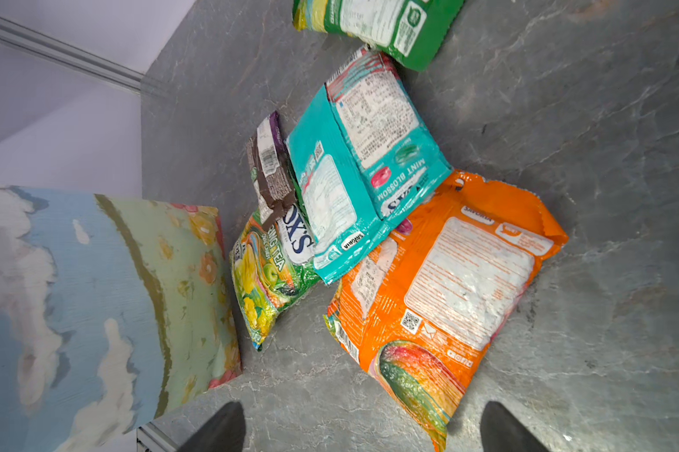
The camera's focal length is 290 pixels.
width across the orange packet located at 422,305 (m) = 0.10
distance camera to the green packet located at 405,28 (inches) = 8
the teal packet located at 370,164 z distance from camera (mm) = 215
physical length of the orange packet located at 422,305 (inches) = 6
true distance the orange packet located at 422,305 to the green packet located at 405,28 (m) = 0.18
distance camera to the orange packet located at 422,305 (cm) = 19
